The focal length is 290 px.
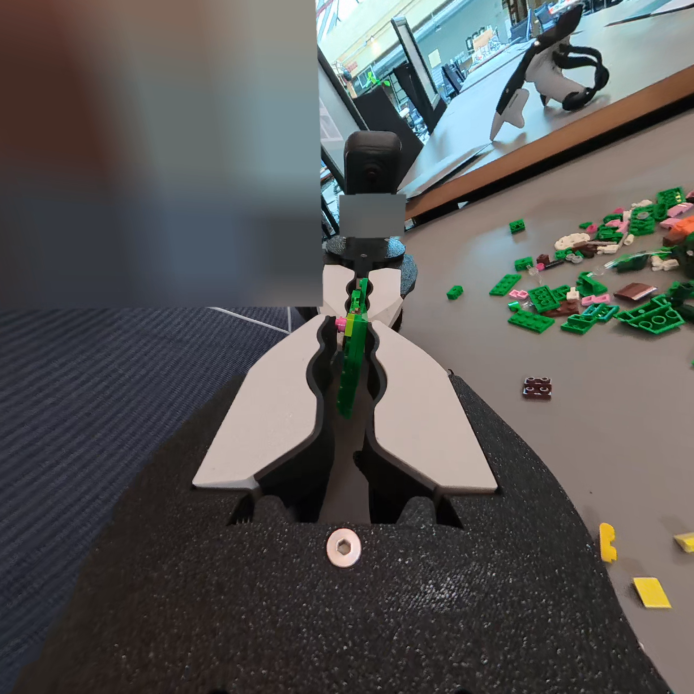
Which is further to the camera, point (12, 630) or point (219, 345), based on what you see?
point (219, 345)

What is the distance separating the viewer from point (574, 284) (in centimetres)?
25.8

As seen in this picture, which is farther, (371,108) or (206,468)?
(371,108)

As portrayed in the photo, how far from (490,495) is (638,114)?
0.60 m

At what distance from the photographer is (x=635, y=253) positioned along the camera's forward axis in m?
0.24

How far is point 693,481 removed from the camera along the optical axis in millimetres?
133

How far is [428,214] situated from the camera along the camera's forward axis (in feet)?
1.95

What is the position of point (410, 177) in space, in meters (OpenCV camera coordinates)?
(0.161, -0.430, 0.738)

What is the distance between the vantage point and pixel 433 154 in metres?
0.82

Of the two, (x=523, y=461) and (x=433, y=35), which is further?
(x=433, y=35)

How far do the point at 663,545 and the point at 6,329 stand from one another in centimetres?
31.0

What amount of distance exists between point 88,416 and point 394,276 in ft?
0.69

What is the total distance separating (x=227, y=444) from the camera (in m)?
0.07

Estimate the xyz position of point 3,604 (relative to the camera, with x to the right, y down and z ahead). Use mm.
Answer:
(-137, 102, 116)

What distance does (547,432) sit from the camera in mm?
180

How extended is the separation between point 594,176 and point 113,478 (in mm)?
569

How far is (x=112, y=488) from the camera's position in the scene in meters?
0.14
